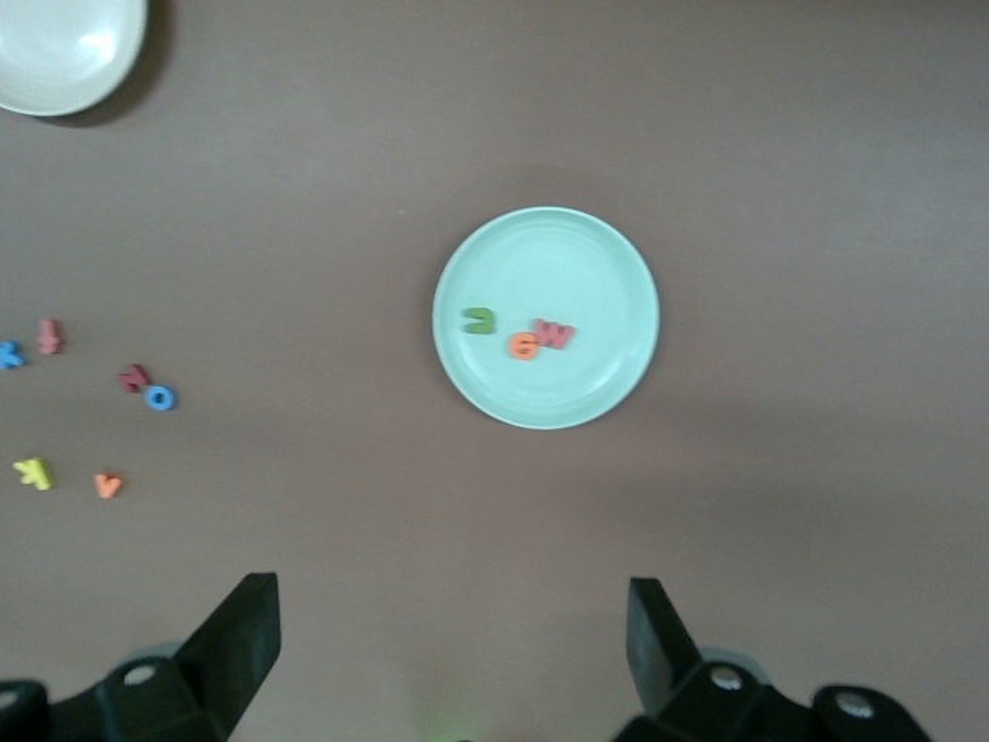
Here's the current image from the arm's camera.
Ignoring sideways offset, the blue plate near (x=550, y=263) is ahead of the fingertips along the tool axis by 0.393 metres.
You point straight at the blue plate after moving 0.062 metres right and 0.114 metres up.
